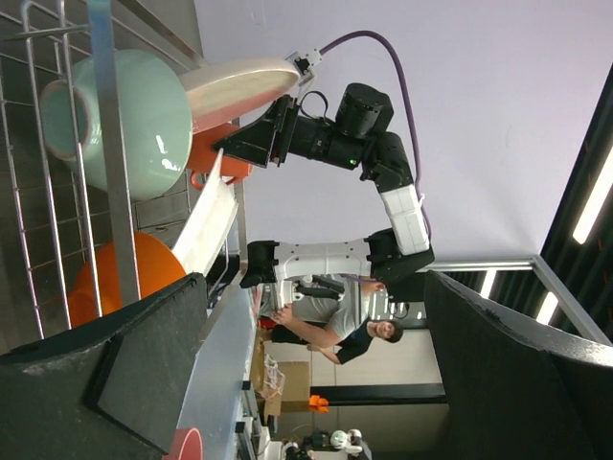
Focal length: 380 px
Q: Measured from the camera, is the spot at pixel <105, 379> farther than the mint green bowl at <135, 115>?
A: nope
Q: Measure how far the spot at pixel <404, 137> and the mint green bowl at <135, 115> are from each other. Answer in a sentence.
A: The straight-line distance between the spot at pixel <404, 137> and the mint green bowl at <135, 115> is 0.794 metres.
Q: Give the depth of the spot at pixel <325, 60> relative to the camera. Answer in a sentence.
A: Measured from the camera, the spot at pixel <325, 60> is 0.857 metres away.
Q: At what distance from the camera does the spot at pixel <564, 25> appear? Answer in a sentence.
A: From the lens, the spot at pixel <564, 25> is about 0.808 metres away.
Q: Is distance camera to the spot at pixel <404, 137> smaller than 0.72 metres?
A: nope
Q: What depth does the camera see the spot at pixel <44, 156> at? Answer in a sentence.
A: The spot at pixel <44, 156> lies at roughly 0.250 metres from the camera.
Q: Give me the range from the camera to the spot at pixel <395, 81>. Answer in a sentence.
A: The distance between the lens and the spot at pixel <395, 81> is 0.880 metres.
